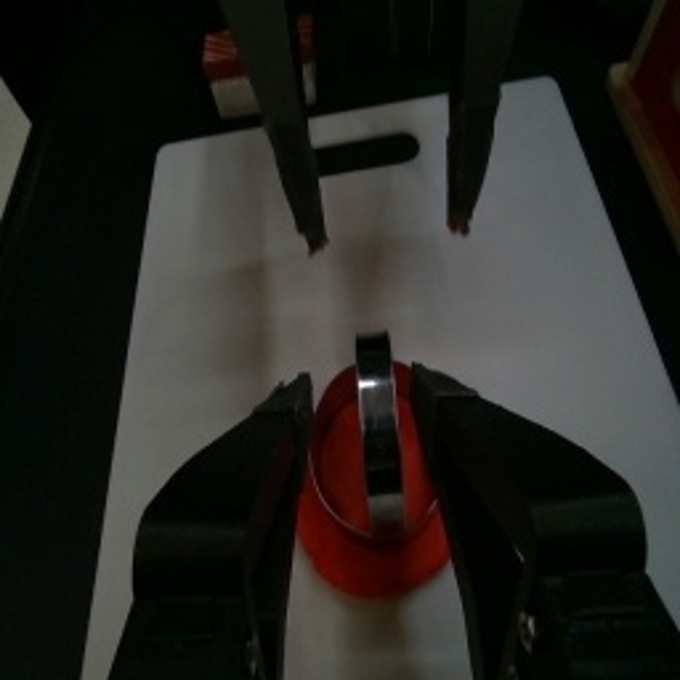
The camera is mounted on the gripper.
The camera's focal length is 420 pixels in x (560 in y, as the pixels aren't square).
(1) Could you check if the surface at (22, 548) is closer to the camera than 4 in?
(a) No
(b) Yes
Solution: a
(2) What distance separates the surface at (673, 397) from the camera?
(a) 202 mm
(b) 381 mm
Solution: a
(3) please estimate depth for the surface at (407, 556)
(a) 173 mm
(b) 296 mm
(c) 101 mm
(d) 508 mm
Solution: a
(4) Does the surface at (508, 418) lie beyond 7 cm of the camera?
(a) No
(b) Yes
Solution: b
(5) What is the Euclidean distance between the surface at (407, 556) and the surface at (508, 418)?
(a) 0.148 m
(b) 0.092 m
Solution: b
